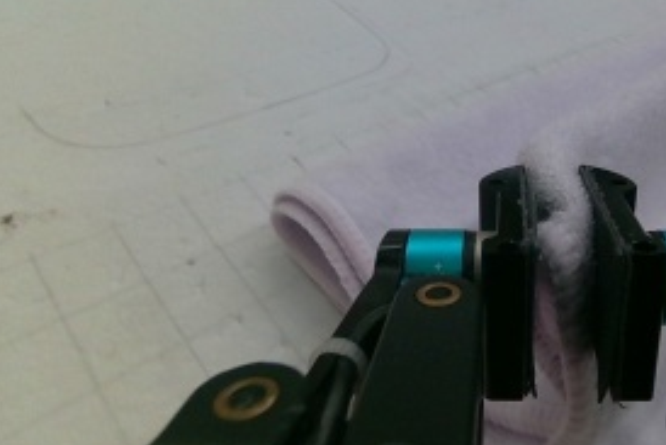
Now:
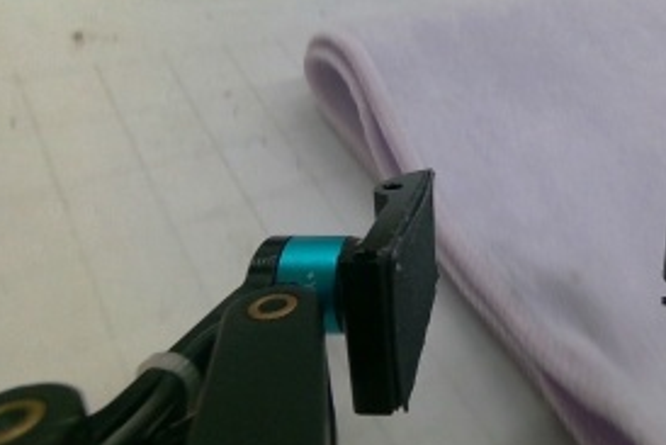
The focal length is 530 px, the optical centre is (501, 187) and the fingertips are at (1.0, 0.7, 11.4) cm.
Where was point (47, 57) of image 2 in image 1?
out of view
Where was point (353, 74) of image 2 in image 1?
[331, 236]
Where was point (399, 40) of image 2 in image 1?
[376, 186]
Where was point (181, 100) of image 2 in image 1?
[137, 283]
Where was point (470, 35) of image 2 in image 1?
[449, 156]
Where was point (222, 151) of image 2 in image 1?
[192, 344]
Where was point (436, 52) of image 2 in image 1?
[416, 188]
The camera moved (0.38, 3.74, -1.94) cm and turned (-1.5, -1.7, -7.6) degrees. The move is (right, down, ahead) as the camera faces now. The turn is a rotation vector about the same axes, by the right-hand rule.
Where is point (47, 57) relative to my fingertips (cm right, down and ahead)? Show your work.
Same point in image 1: out of view, so can't triangulate
Depth by eye ≈ 16.5 cm
Right of the camera ≈ -14.3 cm
Down from the camera ≈ -4.1 cm
From the fingertips = (right, down, depth) − fingertips = (-14.3, -4.1, 16.5) − (1.0, 0.7, 11.4) = (-15.3, -4.8, 5.1) cm
If I closed now, would that point be between the fingertips? no
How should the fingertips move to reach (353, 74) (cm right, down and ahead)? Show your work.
Same point in image 1: (331, 236)
Lens distortion: small
With the camera's turn undone = (331, 236) rotated by (1.5, 1.7, 7.6) degrees = (344, 200)
Disparity in y = 200 − 74 = 126 px
Pixels from centre = 200 − 187 = 13 px
Depth = (focal length × move down − pixels from centre × move ahead) ÷ disparity = (530 × 3.74 − 13 × (-1.94)) ÷ 126 = (1982.2 − (-25.22)) ÷ 126 = 2007.42 ÷ 126 = 15.9 cm
Right of the camera = (x − centre x) × depth ÷ focal length = (353 − 501) × 15.9 ÷ 530 = -4.4 cm
Down from the camera = (y − centre y) × depth ÷ focal length = (74 − 187) × 15.9 ÷ 530 = -3.4 cm
From the fingertips = (right, down, depth) − fingertips = (-4.4, -3.4, 15.9) − (1.0, 0.7, 11.4) = (-5.4, -4.1, 4.5) cm
If I closed now, would that point be between the fingertips? no
